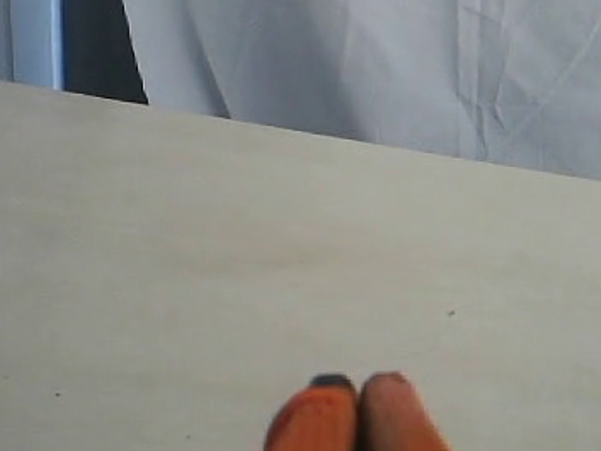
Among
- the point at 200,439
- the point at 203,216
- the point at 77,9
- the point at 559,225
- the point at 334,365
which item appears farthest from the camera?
the point at 77,9

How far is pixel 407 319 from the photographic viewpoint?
1.587 feet

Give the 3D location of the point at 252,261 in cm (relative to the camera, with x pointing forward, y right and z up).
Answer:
(51.8, -2.9, -2.2)

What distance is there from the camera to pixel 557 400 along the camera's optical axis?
1.431 ft

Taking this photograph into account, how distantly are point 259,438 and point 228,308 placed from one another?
0.325ft

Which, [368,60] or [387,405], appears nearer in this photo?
[387,405]

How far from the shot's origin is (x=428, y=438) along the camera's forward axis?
0.097 metres

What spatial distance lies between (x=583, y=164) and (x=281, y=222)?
417mm

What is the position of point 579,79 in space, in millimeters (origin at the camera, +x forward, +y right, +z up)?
(799, 271, 142)

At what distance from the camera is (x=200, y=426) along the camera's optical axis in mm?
392

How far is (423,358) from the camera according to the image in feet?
1.490

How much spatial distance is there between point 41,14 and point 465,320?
2.817ft

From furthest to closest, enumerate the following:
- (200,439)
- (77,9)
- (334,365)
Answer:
(77,9) > (334,365) > (200,439)

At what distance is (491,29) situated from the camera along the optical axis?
0.786 meters

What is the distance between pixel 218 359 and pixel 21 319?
0.104 metres

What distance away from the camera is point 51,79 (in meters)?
1.185

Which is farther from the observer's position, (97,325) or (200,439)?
(97,325)

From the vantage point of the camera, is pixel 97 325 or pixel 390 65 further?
pixel 390 65

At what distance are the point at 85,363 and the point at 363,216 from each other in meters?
0.233

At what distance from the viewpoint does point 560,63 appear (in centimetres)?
79.4

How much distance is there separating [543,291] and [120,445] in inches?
11.17

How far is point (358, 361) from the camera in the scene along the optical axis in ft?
1.459

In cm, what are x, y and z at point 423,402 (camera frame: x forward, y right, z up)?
(42.2, 6.2, -8.9)
